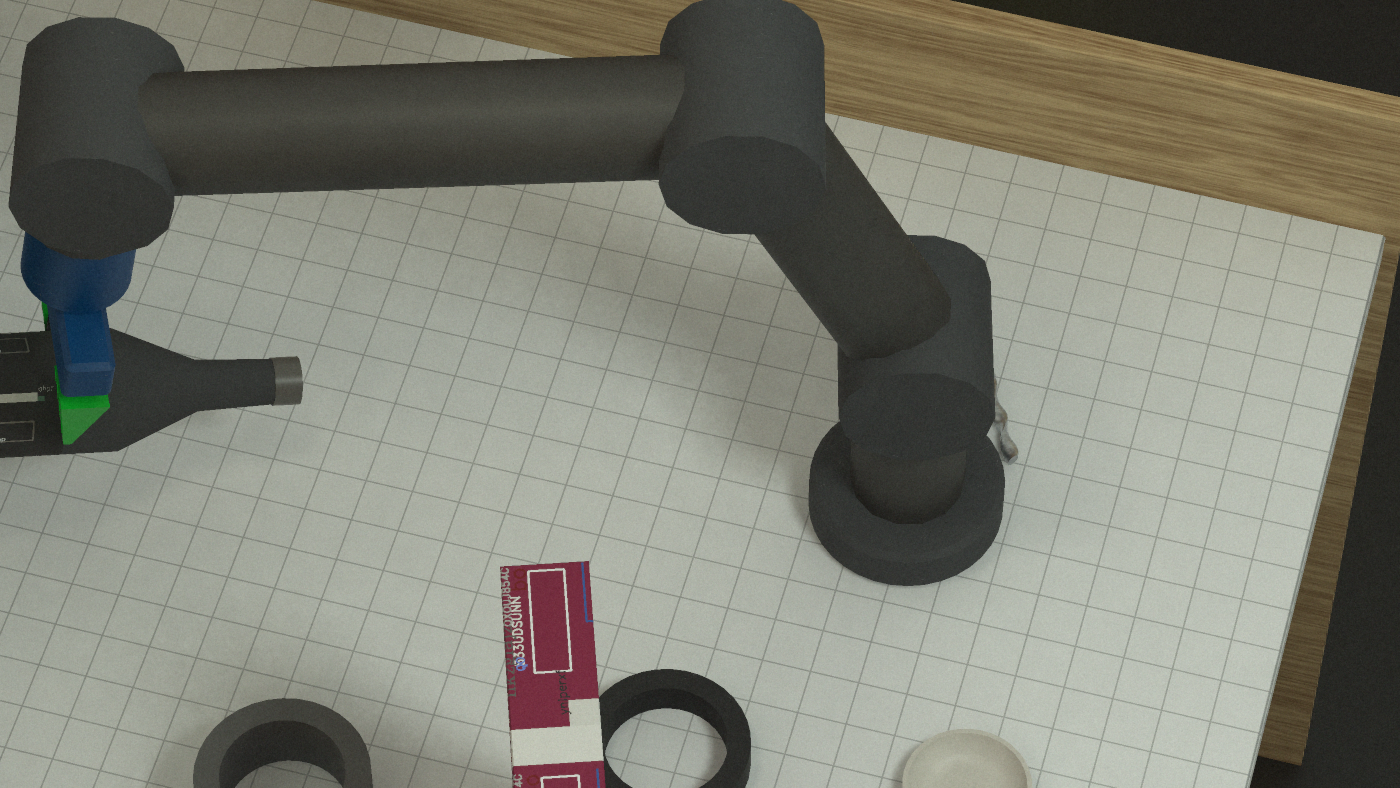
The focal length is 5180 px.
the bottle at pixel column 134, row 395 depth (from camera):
3.15 m.
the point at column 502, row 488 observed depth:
3.28 m.
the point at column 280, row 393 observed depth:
3.20 m.
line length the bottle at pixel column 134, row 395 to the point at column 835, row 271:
0.45 m.
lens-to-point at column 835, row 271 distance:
3.01 m.
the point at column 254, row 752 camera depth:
3.15 m.
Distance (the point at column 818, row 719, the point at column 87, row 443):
0.48 m.
